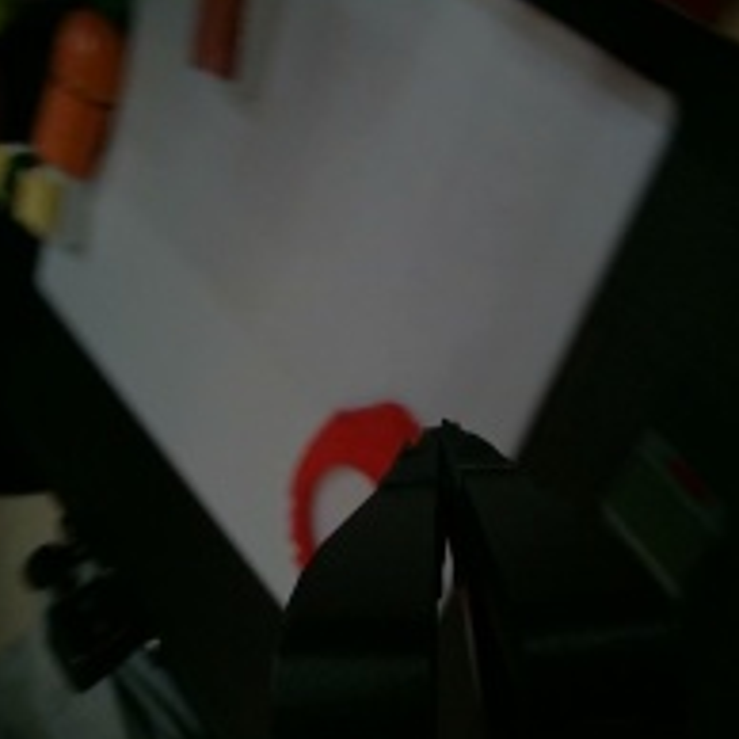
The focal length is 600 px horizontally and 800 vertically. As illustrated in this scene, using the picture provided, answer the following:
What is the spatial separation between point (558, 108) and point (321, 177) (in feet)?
0.485

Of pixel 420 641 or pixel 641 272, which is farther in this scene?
pixel 641 272

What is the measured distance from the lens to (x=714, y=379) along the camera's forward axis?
0.239 m

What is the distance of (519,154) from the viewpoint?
0.296m

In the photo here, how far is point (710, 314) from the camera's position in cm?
24.1

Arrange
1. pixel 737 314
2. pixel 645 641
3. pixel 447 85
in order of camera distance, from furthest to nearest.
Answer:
1. pixel 447 85
2. pixel 737 314
3. pixel 645 641

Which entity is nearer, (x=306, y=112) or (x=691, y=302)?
(x=691, y=302)

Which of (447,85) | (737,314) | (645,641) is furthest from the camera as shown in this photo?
(447,85)

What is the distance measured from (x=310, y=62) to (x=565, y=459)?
23.9 centimetres

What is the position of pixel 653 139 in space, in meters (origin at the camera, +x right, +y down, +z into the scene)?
(0.126, -0.077, 0.258)

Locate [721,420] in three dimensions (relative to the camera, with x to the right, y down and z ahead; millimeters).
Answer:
(146, 16, 236)

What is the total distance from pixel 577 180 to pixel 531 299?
47 millimetres

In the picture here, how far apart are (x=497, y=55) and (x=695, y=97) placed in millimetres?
100

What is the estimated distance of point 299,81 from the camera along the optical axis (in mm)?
381

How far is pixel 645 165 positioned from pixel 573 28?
0.063 metres

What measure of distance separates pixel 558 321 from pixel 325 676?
23.5 centimetres

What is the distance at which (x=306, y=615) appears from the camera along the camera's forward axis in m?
0.076

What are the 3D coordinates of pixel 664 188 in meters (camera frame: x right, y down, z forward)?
(0.130, -0.060, 0.254)

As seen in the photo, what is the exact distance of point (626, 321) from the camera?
0.262 meters

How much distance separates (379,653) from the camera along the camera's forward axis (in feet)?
0.233

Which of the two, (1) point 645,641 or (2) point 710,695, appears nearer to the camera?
(1) point 645,641

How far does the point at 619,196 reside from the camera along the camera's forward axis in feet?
0.874

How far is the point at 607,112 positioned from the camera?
27.0cm
